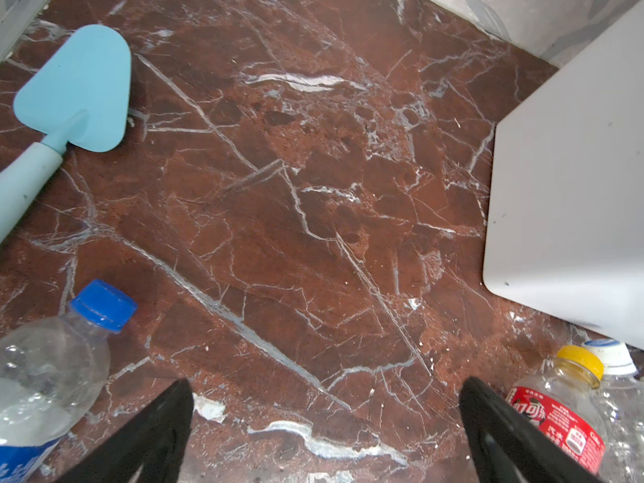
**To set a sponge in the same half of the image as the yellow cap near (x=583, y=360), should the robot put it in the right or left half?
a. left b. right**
b. right

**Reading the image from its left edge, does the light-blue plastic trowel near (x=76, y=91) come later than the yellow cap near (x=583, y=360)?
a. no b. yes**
a. no

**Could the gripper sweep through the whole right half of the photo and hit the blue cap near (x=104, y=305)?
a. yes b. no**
b. no

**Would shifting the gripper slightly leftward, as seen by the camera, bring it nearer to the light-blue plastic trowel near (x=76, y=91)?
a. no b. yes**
b. yes

